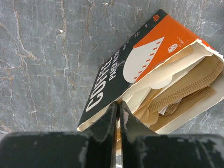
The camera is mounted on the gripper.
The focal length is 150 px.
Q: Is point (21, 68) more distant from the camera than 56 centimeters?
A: no
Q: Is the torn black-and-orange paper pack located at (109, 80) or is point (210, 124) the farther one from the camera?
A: Point (210, 124) is the farther one.
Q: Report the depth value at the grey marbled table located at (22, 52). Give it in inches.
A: Its depth is about 10.3 inches.
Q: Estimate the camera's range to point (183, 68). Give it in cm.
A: Estimated at 11.5 centimeters.
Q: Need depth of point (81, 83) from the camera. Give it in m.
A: I'd say 0.283 meters.
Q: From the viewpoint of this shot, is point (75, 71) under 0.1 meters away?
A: no
